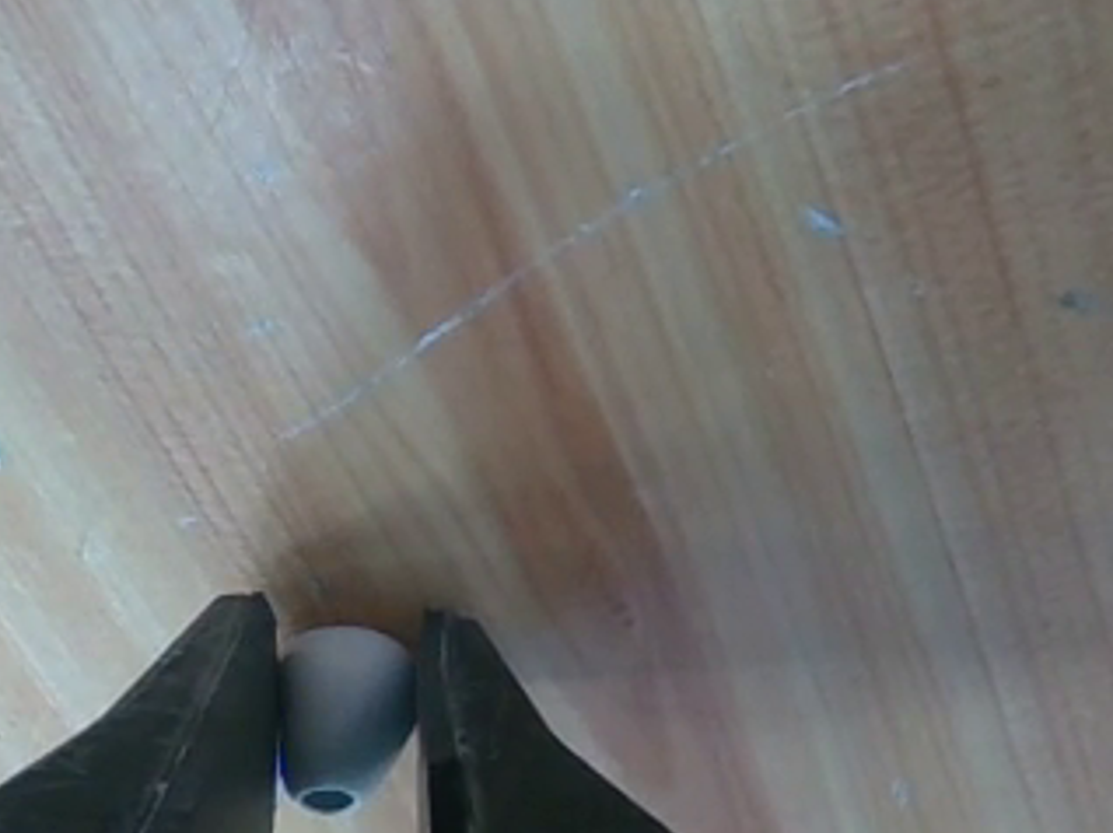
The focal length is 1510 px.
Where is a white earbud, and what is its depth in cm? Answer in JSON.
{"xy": [351, 680], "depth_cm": 14.1}
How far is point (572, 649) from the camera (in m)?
0.148
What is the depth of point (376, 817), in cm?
17.0
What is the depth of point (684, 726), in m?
0.151
